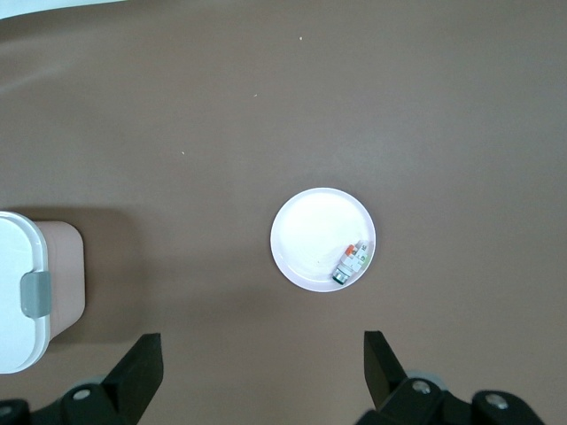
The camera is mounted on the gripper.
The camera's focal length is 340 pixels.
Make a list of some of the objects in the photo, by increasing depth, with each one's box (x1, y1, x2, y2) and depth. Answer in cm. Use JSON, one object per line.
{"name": "white plastic container", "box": [0, 212, 85, 374], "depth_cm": 49.1}
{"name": "white round plate", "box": [270, 188, 377, 292], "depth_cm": 62.0}

